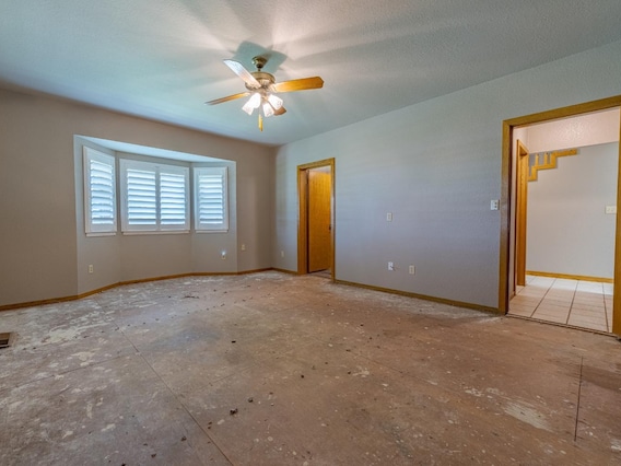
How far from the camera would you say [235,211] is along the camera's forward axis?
580 centimetres

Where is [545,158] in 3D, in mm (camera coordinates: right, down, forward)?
(4406, -1417, 5742)

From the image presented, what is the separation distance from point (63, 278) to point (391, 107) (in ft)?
16.9

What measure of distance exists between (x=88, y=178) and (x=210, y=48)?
2.92 metres

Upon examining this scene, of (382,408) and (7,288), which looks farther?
(7,288)

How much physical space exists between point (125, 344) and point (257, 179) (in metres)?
4.26

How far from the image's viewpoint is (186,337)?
2.67 metres

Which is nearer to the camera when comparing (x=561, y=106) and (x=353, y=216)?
(x=561, y=106)

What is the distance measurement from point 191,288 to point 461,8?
4.70 m

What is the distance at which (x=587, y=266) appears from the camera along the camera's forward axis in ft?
17.7

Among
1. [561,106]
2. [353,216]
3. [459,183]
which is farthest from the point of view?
[353,216]

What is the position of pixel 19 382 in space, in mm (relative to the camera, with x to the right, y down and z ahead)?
(-1989, 1016, 1866)

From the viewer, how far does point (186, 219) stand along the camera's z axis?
565 centimetres

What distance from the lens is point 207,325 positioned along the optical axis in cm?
299

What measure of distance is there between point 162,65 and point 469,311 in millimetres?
4385

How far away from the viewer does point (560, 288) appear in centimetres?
479

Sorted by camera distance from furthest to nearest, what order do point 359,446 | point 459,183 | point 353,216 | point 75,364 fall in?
point 353,216 → point 459,183 → point 75,364 → point 359,446

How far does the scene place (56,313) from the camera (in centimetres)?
327

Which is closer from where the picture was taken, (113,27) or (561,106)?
(113,27)

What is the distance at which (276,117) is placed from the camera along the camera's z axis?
4.42 m

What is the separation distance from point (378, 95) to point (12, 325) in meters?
4.93

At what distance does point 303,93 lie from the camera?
142 inches

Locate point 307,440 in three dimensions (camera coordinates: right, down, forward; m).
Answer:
(-0.02, 1.03, 1.45)
